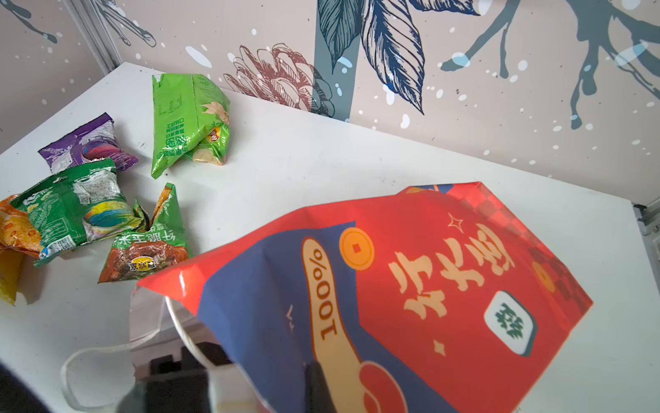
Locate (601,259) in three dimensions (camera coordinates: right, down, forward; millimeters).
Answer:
(409, 76, 464)

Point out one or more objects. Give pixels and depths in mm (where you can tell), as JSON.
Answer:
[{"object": "red boxy paper gift bag", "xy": [470, 272], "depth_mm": 167}, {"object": "white cord handle", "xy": [64, 376]}]

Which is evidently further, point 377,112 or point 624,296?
point 377,112

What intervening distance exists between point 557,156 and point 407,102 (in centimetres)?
27.8

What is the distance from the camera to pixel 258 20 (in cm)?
53.4

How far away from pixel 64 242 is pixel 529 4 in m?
0.674

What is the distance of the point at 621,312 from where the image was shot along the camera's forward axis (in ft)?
1.370

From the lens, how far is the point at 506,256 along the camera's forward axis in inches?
7.40

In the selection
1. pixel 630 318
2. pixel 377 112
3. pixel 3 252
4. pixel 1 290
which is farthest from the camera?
pixel 377 112

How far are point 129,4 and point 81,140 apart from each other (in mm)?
321

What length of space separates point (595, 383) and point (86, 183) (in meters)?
0.713

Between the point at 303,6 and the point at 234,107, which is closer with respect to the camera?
the point at 303,6

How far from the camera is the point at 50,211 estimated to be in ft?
1.110

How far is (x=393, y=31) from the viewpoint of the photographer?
19.11 inches

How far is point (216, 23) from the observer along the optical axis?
0.561m

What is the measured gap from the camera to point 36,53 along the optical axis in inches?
21.83

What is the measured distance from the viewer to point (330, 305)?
11.6 centimetres

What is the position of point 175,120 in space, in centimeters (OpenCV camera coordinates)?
(-26.5, -13.9, 46.4)
